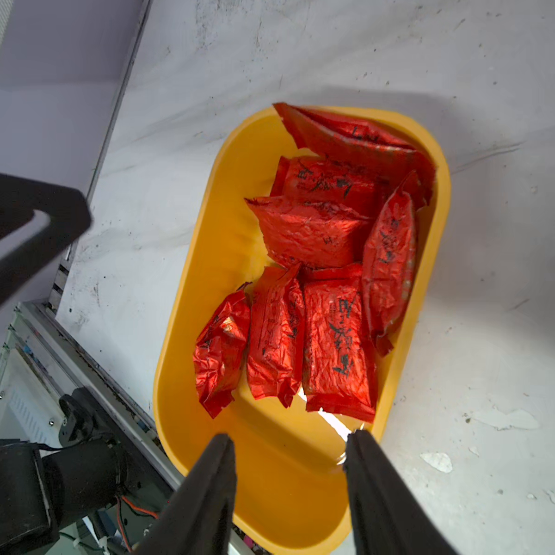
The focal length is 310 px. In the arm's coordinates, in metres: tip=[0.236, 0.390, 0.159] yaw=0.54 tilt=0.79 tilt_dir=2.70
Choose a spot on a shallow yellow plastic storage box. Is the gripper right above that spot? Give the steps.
Shallow yellow plastic storage box: pixel (291, 502)
Going straight down, the gripper lands at: (382, 385)
Offset right in the image: about -0.059 m
Offset up in the image: about -0.072 m
Image right, in the arm's axes = (cos(yaw), sin(yaw)) = (cos(0.54), sin(0.54)) = (0.858, 0.514)
Image up, in the arm's axes = (-sin(yaw), cos(yaw)) = (-0.514, 0.858)
Move = offset right * image right + offset up * image up = -0.059 * (0.858, 0.514) + (-0.072) * (-0.514, 0.858) = (-0.014, -0.092) m
New position = tip + move = (0.236, 0.390) + (-0.014, -0.092) = (0.222, 0.298) m
Distance to move = sqrt((-0.014)^2 + (-0.092)^2) = 0.093 m
Lined up (within 0.02 m)? 0.093 >= 0.02, so no
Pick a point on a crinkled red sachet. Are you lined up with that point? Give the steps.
Crinkled red sachet: pixel (279, 309)
Going straight down, the gripper lands at: (382, 385)
Offset right in the image: about -0.065 m
Offset up in the image: about 0.046 m
Image right, in the arm's axes = (cos(yaw), sin(yaw)) = (cos(0.54), sin(0.54)) = (0.858, 0.514)
Image up, in the arm's axes = (-sin(yaw), cos(yaw)) = (-0.514, 0.858)
Move = offset right * image right + offset up * image up = -0.065 * (0.858, 0.514) + 0.046 * (-0.514, 0.858) = (-0.079, 0.006) m
New position = tip + move = (0.236, 0.390) + (-0.079, 0.006) = (0.157, 0.396) m
Distance to move = sqrt((-0.079)^2 + 0.006^2) = 0.079 m
Lined up (within 0.02 m)? 0.079 >= 0.02, so no
